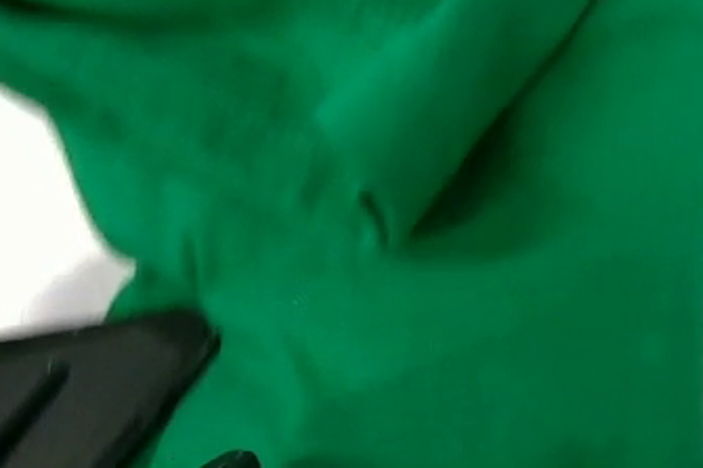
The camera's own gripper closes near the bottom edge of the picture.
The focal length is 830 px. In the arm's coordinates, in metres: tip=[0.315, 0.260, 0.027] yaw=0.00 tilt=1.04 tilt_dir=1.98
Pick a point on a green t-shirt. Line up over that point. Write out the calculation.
Green t-shirt: at (380, 105)
Going straight down, the gripper lands at: (470, 458)
Gap right in the image ≈ -0.008 m
Gap up in the image ≈ 0.063 m
Image right, in the arm's axes = (cos(yaw), sin(yaw)) = (cos(0.00), sin(0.00)) = (1.000, 0.000)
Image up, in the arm's axes = (-sin(yaw), cos(yaw)) = (0.000, 1.000)
Move = gap right × image right + gap up × image up = -0.008 × (1.000, 0.000) + 0.063 × (0.000, 1.000) = (-0.008, 0.063) m
Target = tip + move = (0.315, 0.260) + (-0.008, 0.063) = (0.307, 0.323) m
Length of the move = √((-0.008)² + 0.063²) = 0.064 m
Lined up to begin with (within 0.02 m)? 0.064 ≥ 0.02, so no
